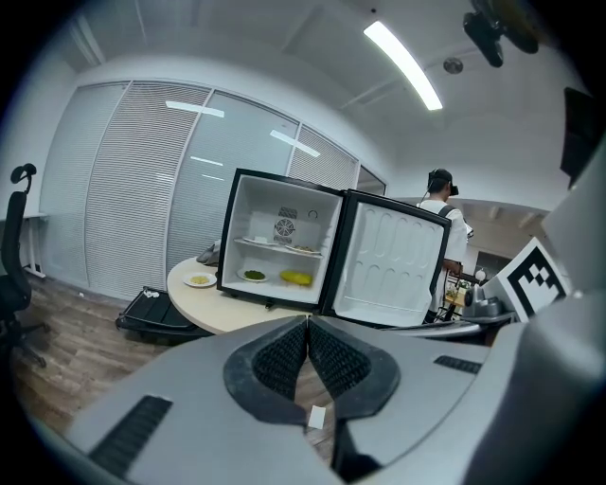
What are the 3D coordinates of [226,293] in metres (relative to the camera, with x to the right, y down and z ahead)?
(-0.315, 0.199, 0.520)

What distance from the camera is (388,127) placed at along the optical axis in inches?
87.20

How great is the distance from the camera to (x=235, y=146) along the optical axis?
3.941ft

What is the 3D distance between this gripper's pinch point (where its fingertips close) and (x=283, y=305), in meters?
0.477

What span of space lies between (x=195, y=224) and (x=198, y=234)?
10.4 cm

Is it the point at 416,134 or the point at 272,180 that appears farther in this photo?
the point at 416,134

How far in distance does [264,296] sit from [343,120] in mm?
2509

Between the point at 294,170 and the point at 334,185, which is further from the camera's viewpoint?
the point at 334,185

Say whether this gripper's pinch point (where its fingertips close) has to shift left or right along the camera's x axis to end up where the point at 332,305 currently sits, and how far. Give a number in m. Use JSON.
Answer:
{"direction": "right", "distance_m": 0.090}

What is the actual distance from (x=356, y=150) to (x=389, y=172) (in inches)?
38.76

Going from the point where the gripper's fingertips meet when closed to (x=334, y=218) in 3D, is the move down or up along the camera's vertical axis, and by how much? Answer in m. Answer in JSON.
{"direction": "up", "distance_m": 0.146}

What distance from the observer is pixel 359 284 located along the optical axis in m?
0.460

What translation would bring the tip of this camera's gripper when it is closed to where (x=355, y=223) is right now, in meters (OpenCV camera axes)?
(0.156, -0.121, 0.335)

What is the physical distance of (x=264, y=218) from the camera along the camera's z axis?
2.188ft

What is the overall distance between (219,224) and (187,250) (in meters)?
0.416

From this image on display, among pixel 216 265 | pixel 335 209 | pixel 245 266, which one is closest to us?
pixel 335 209

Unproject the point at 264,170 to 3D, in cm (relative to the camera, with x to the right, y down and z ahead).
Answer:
(-42.7, -78.7, 139.5)

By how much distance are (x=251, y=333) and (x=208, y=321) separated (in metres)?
0.398

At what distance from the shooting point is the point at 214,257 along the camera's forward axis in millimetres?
739

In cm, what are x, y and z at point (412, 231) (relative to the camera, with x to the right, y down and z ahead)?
(36.6, -4.2, 42.1)

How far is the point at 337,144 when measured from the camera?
1.743 meters

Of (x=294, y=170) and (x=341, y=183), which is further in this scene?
(x=341, y=183)

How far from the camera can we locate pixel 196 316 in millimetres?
339

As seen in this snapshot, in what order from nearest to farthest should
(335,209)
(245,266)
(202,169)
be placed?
1. (335,209)
2. (245,266)
3. (202,169)

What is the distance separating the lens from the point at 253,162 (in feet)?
4.342

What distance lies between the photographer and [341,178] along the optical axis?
75.33 inches

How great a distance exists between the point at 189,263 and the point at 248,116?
1579 mm
